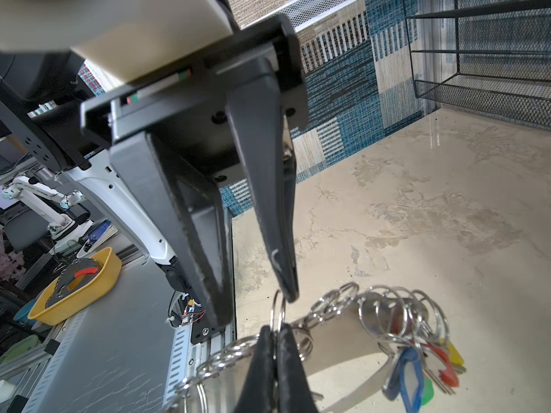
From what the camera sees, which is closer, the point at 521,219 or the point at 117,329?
the point at 521,219

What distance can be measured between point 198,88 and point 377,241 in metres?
0.429

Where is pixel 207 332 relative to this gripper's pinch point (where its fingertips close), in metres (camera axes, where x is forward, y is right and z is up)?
(0.347, -0.127, -0.174)

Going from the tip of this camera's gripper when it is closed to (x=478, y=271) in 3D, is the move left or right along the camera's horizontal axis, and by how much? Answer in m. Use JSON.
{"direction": "right", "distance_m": 0.291}

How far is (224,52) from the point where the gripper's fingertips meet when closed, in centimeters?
11.1

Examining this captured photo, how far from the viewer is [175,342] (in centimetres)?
46.7

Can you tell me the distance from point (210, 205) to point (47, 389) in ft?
2.372

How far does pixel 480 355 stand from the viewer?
0.894 ft

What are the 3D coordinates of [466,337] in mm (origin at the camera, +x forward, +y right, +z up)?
(288, 234, -151)

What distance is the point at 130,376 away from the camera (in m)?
0.455

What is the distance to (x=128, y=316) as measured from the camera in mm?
587

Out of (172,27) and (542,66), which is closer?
(172,27)

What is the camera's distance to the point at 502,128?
522 mm

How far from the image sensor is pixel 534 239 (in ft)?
1.100

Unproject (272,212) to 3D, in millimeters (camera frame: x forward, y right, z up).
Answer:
(89, -1, -2)

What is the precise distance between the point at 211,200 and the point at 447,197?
48.4 centimetres

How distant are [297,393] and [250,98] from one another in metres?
0.089

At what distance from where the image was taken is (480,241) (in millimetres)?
363

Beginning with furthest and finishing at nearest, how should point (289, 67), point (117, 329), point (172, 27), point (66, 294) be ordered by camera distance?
point (66, 294), point (117, 329), point (289, 67), point (172, 27)

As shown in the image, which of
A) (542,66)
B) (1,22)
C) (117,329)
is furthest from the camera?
(117,329)

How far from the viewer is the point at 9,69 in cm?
23.0

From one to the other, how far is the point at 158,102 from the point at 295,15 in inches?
23.13

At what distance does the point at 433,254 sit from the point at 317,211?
0.849 feet

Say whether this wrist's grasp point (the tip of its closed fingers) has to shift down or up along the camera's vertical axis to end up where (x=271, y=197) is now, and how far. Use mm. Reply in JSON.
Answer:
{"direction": "up", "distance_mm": 53}

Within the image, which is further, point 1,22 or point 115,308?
point 115,308

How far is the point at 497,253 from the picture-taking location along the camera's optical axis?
342mm

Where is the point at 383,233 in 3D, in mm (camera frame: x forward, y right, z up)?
(452, 208, -48)
